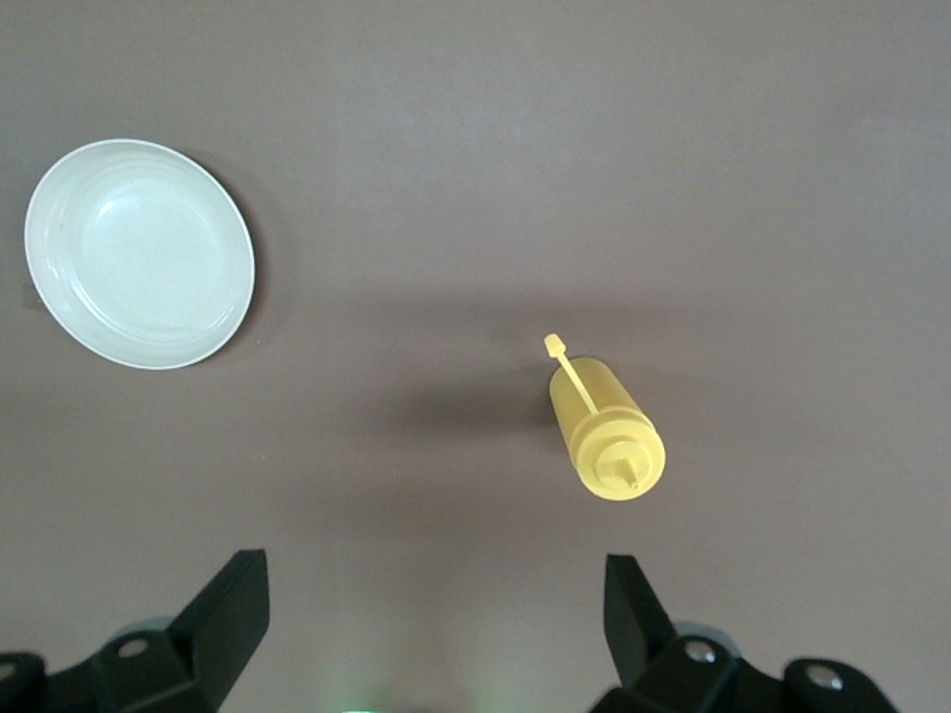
Should you shift left or right to be lined up with the yellow plastic squeeze bottle?
Looks like right.
Along the line the hand is pointing, how far ahead of the fingertips does the yellow plastic squeeze bottle lie?
Something like 8.6 inches.
